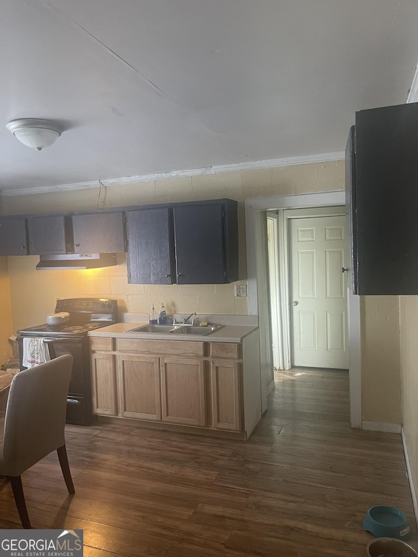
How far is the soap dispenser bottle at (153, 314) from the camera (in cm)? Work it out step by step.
Edges: (153, 304), (152, 324)
Real size ≈ 20.0 cm
Apparent size = √((153 − 152)² + (324 − 304)²) = 20 px
Focal length ≈ 420 px
Depth = focal length × real size / apparent size = 420 × 20.0 / 20 = 420.0 cm
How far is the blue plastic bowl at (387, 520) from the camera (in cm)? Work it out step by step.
Edges: (362, 525), (410, 526)
Real size ≈ 25.7 cm
Apparent size = √((410 − 362)² + (526 − 525)²) = 48 px
Depth = focal length × real size / apparent size = 420 × 25.7 / 48 = 224.9 cm
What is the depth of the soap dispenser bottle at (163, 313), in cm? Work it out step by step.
Edges: (162, 302), (161, 324)
Real size ≈ 22.0 cm
Apparent size = √((162 − 161)² + (324 − 302)²) = 22 px
Depth = focal length × real size / apparent size = 420 × 22.0 / 22 = 420.0 cm
